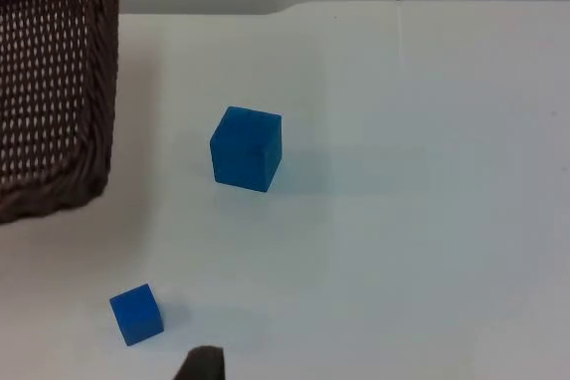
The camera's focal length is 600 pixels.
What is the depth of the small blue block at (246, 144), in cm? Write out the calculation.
Real size ≈ 6.6 cm
Edge pixels: (238, 186), (253, 111)
Size in the image = √((253 − 238)² + (186 − 111)²) = 76 px
Depth = focal length × real size ÷ size in the image = 600 × 6.6 ÷ 76 = 52.1 cm
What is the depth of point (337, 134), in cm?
57.5
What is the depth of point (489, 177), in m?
0.528
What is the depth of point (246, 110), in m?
0.521
